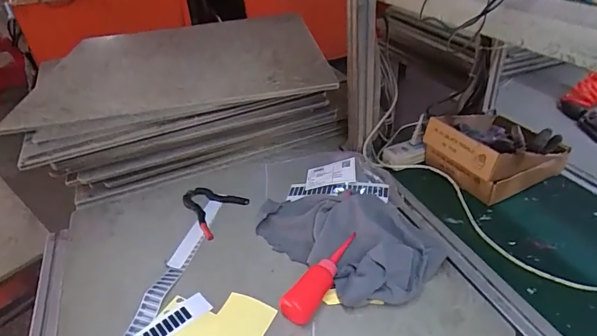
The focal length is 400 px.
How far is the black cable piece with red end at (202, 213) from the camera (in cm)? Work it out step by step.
Edges: (206, 239), (247, 198)
True size: about 11.7 cm
Size in the image = sqrt((247 - 206)^2 + (239 - 198)^2) = 58 px
Distance = focal length * true size / size in the image = 400 * 11.7 / 58 = 80.7 cm
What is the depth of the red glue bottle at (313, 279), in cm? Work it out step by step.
Edges: (353, 232), (295, 324)
True size: about 16.8 cm
Size in the image = sqrt((353 - 295)^2 + (324 - 232)^2) = 109 px
Distance = focal length * true size / size in the image = 400 * 16.8 / 109 = 61.7 cm
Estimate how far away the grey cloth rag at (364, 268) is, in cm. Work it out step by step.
Edges: (268, 199), (405, 302)
True size: about 29.8 cm
Size in the image = sqrt((405 - 268)^2 + (302 - 199)^2) = 171 px
Distance = focal length * true size / size in the image = 400 * 29.8 / 171 = 69.7 cm
